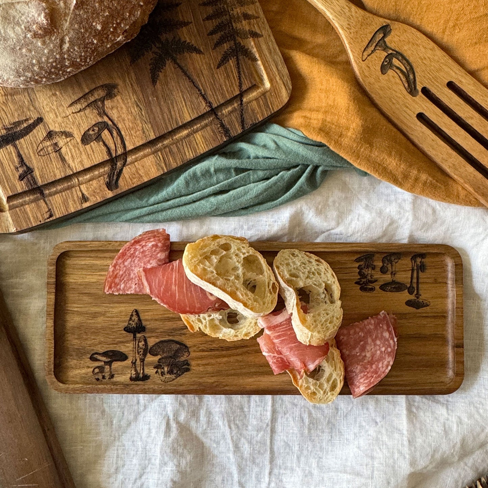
Q: How much distance separates the camera from the cured meat slice at <367, 351>?
(1) 0.566 m (2) 0.330 m (3) 1.663 m (4) 0.970 m
A: 1
Q: How far into the scene is the rectangular wooden tray at <245, 358>, counting from the camera?
(1) 0.576 m (2) 0.384 m (3) 0.862 m
A: 1
Q: Depth to point <314, 86>, please.
(1) 0.372 m (2) 0.572 m (3) 0.880 m
A: 2
Q: Depth reading at the toasted bread slice at <310, 291>?
(1) 0.123 m (2) 0.565 m (3) 0.264 m (4) 1.211 m
A: 2
Q: Depth to the green cloth napkin, please.
(1) 0.572 m (2) 1.100 m
A: 1
Q: how far the rectangular wooden tray at <245, 358> from the cured meat slice at <367, 351>
(1) 0.047 m (2) 0.097 m
A: 2
Q: Find the depth of point <306, 147>.
(1) 0.567 m (2) 1.198 m
A: 1
Q: Say the depth of point <280, 405>.
(1) 0.596 m (2) 0.890 m
A: 1
